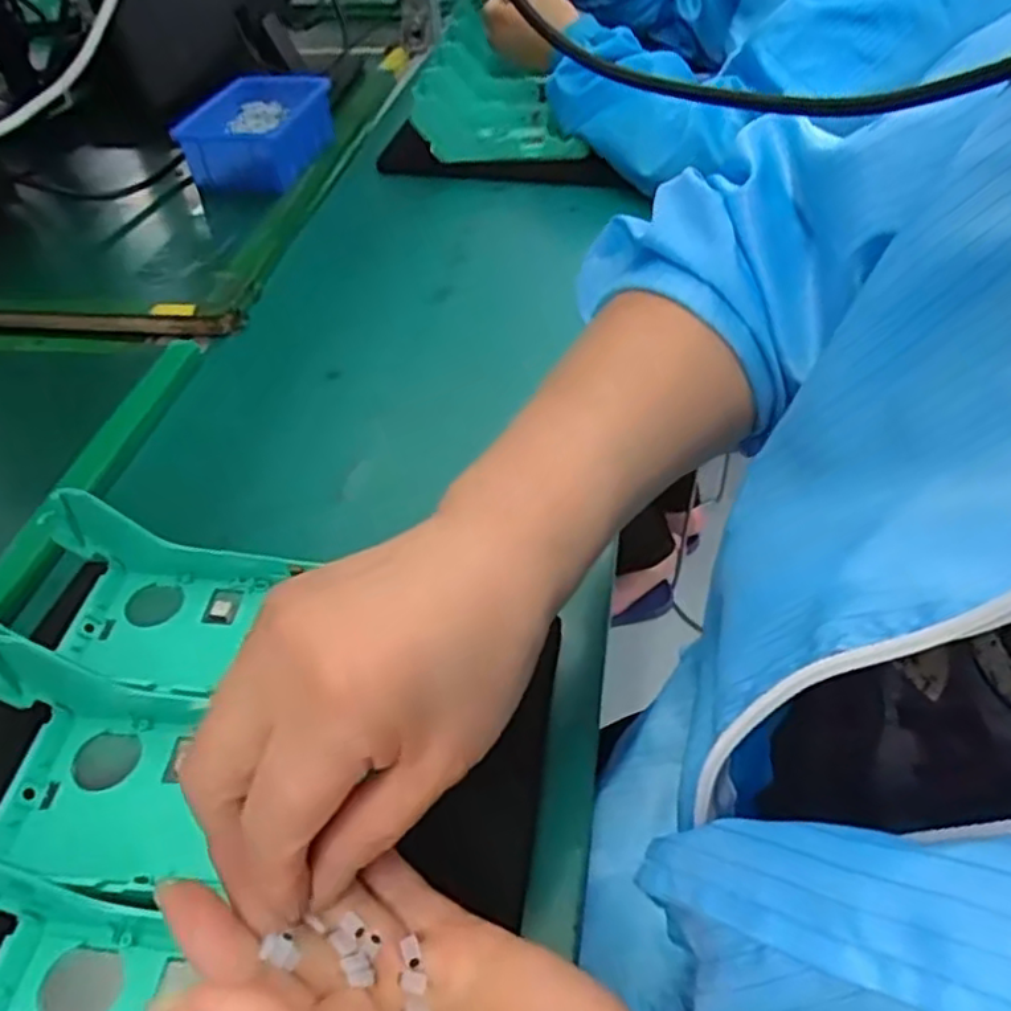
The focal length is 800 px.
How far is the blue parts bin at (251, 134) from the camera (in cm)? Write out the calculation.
Opposite edges: (169, 132), (334, 132)
Real size ~ 15.4 cm
Size in pixels = 334 - 169 = 165 px
Distance = focal length * real size / size in pixels = 800 * 15.4 / 165 = 74.7 cm
